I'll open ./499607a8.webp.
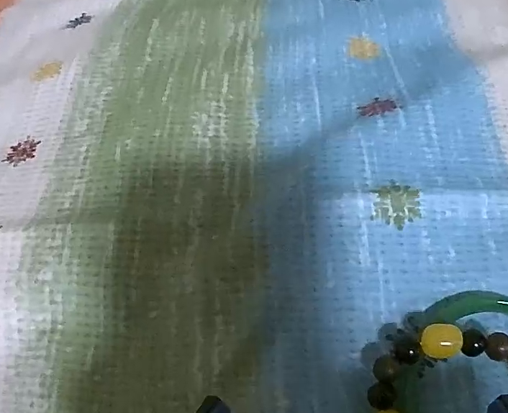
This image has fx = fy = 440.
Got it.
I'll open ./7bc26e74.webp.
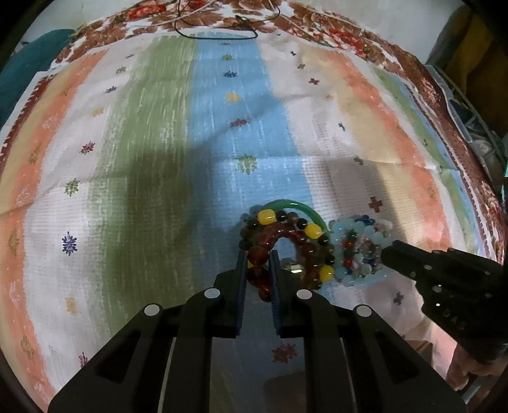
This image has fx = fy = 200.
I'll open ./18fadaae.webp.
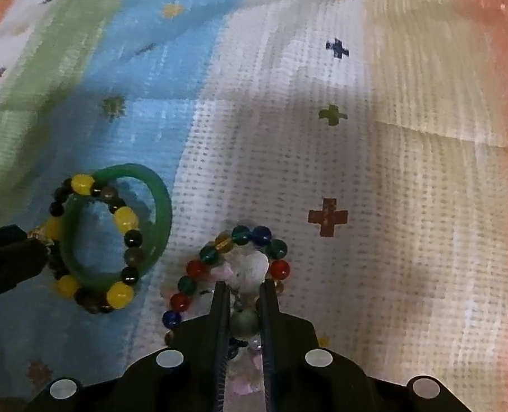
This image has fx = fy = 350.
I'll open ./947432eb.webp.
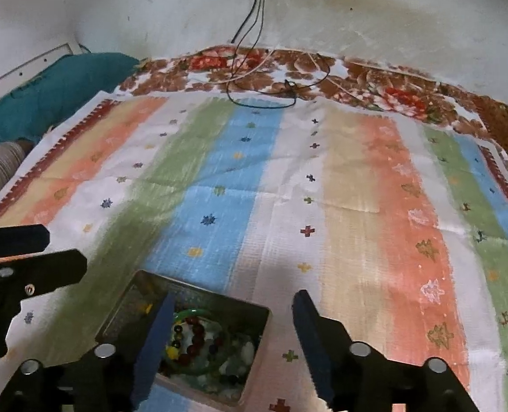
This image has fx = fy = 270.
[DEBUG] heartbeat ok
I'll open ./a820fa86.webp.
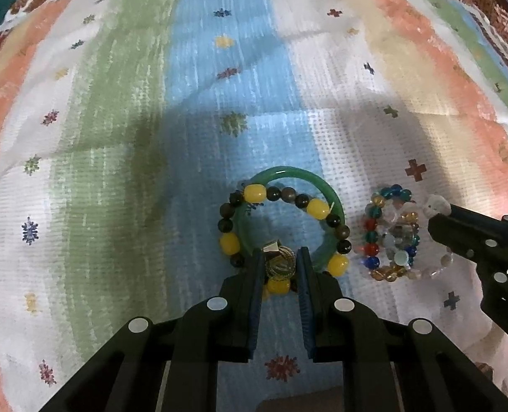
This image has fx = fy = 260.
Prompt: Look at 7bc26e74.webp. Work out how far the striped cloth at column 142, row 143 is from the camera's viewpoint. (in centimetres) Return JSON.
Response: {"estimate_cm": 17.3}

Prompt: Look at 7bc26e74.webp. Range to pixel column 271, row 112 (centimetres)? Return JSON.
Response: {"estimate_cm": 21.6}

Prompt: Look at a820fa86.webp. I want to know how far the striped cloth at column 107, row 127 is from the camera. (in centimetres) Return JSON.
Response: {"estimate_cm": 18.4}

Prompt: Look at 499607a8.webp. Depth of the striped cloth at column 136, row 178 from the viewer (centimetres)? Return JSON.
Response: {"estimate_cm": 19.7}

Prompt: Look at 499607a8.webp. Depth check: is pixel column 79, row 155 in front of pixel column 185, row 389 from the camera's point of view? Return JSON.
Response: {"estimate": false}

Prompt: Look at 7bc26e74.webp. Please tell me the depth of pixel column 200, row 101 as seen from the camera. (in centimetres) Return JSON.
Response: {"estimate_cm": 20.8}

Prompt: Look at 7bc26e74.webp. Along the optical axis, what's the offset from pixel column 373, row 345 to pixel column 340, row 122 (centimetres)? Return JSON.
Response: {"estimate_cm": 19.3}

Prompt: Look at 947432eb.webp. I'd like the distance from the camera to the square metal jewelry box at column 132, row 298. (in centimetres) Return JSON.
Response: {"estimate_cm": 24.5}

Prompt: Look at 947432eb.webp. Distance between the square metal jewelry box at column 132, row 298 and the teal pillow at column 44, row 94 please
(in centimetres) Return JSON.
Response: {"estimate_cm": 80.8}

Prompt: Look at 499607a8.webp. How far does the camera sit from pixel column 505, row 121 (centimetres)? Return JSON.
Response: {"estimate_cm": 19.5}

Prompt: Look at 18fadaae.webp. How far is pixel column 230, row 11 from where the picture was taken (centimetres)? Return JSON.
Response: {"estimate_cm": 23.8}

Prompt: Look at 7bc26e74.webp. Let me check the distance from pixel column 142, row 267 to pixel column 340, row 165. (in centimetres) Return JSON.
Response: {"estimate_cm": 22.5}

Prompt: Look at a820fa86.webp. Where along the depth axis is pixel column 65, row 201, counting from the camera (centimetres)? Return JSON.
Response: {"estimate_cm": 16.2}

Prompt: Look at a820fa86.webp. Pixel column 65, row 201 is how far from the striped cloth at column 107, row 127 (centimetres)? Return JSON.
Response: {"estimate_cm": 7.1}

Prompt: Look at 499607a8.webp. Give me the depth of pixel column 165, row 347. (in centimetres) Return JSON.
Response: {"estimate_cm": 15.4}

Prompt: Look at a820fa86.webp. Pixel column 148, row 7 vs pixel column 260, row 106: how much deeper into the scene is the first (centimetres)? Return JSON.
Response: {"estimate_cm": 4.5}

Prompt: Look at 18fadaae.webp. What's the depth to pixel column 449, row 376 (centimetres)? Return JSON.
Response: {"estimate_cm": 13.1}

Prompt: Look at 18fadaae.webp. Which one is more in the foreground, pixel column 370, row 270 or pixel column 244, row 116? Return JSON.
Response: {"estimate": "pixel column 370, row 270"}

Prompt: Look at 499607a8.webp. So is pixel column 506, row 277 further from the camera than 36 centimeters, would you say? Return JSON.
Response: {"estimate": false}

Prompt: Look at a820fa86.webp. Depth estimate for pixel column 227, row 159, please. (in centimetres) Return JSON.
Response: {"estimate_cm": 18.1}

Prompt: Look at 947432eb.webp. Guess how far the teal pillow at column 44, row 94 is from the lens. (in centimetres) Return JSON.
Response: {"estimate_cm": 62.6}

